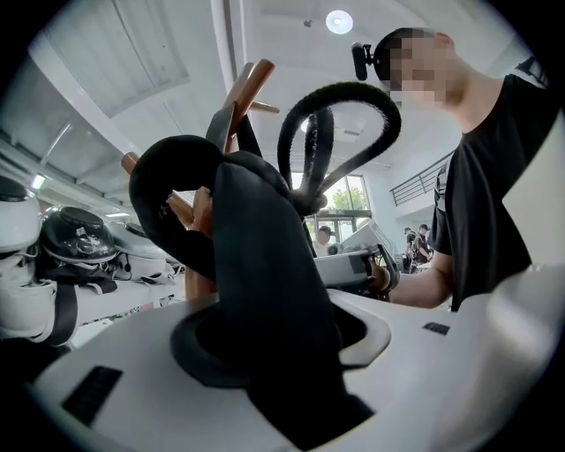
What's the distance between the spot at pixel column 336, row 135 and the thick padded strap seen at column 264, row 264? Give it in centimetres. About 523.0 centimeters.
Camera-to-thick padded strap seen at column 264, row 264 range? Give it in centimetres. About 6.9 centimeters.
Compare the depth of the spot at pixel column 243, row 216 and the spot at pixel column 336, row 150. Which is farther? The spot at pixel column 336, row 150.
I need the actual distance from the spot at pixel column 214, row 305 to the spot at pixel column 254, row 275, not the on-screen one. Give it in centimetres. About 3.4 centimeters.
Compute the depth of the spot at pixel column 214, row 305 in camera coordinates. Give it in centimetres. About 6.7 centimeters.
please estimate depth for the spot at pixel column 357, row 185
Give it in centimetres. About 524.3 centimeters.
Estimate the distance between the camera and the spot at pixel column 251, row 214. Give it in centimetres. About 7.7 centimeters.
